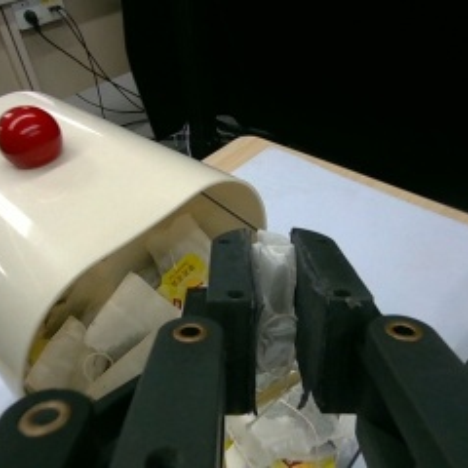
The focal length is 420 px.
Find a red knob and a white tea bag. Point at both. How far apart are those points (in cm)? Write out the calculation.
Red knob: pixel (28, 137), depth ≈ 17.0 cm
White tea bag: pixel (273, 293), depth ≈ 10.1 cm
Gap across the image ≈ 10.7 cm
Depth gap = 17.0 − 10.1 = 6.9 cm
Total distance = √(gap across the image² + depth gap²) = √(10.7² + 6.9²) = 12.7 cm
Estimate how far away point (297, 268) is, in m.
0.099
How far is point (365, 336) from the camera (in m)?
0.073
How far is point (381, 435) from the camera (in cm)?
7.0
